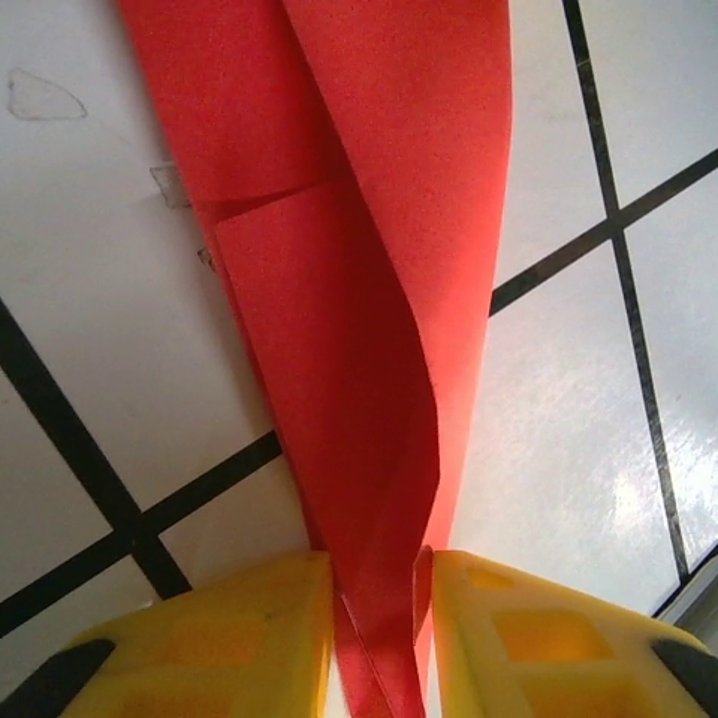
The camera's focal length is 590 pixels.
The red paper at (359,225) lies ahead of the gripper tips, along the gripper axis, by 1.5 cm.
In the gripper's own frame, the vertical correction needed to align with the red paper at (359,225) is 5.2 cm up.
